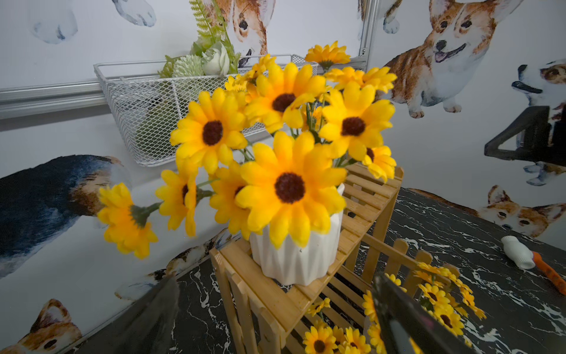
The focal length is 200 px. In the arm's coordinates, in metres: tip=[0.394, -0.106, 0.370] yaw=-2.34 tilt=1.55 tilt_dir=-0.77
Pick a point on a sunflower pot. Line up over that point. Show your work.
Sunflower pot: at (293, 264)
Where the gripper would land: (277, 284)
Gap right in the image ≈ 0.011 m
Gap up in the image ≈ 0.053 m
Image right, in the arm's axes = (cos(yaw), sin(yaw)) = (cos(-2.34), sin(-2.34)) = (-0.696, -0.718)
Image up, in the arm's axes = (-sin(yaw), cos(yaw)) = (0.718, -0.696)
Move = gap right × image right + gap up × image up = 0.011 × (-0.696, -0.718) + 0.053 × (0.718, -0.696) = (0.030, -0.045) m
Goal = tip + move = (0.394, -0.106) + (0.030, -0.045) = (0.424, -0.151) m
Length of the move = √(0.030² + (-0.045)²) = 0.054 m
Lined up before the move (within 0.02 m)? 0.054 ≥ 0.02, so no
